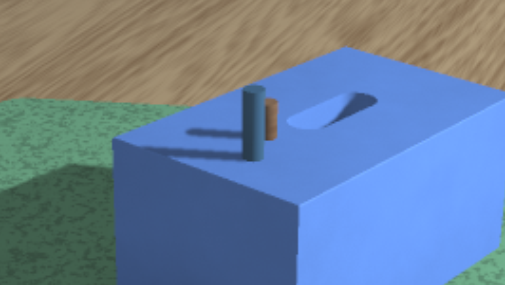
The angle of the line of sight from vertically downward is 67 deg.
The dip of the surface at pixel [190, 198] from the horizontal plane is 90 deg.
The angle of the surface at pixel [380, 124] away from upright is 90 deg.
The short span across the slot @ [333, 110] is 0.017 metres.
